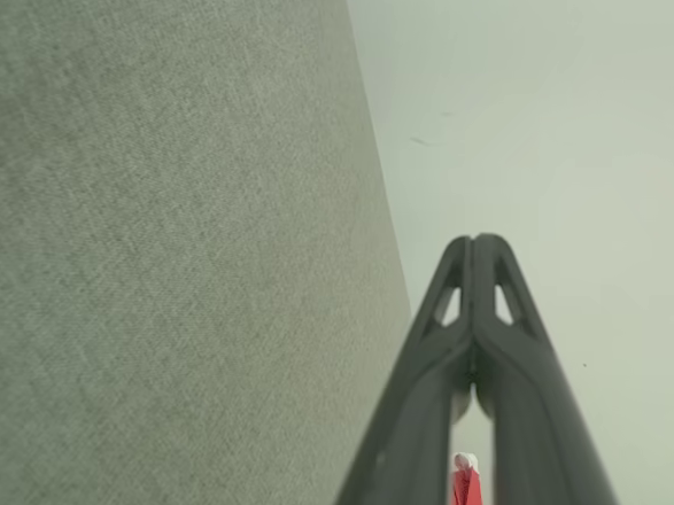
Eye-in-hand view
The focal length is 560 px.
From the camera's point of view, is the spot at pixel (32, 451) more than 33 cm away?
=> No
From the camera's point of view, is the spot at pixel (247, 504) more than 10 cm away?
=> Yes
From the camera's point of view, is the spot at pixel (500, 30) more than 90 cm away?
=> No
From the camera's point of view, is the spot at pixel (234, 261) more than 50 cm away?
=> No
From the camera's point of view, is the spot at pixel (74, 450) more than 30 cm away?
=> No
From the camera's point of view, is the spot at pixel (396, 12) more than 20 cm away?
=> Yes
